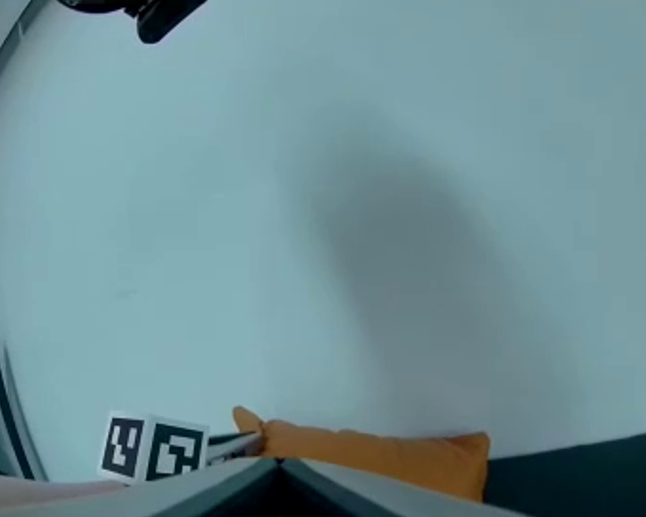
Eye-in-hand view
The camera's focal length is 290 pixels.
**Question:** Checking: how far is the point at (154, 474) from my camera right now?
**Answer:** Close to 6.3 in.

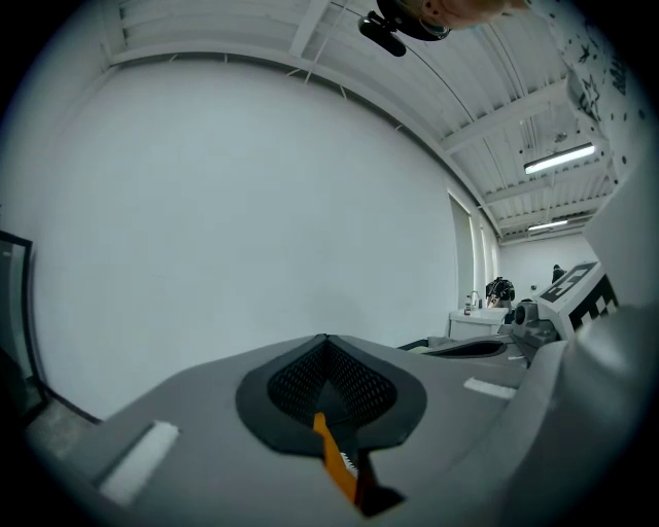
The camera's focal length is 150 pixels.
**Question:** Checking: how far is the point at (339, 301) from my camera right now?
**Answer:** Close to 29.5 in.

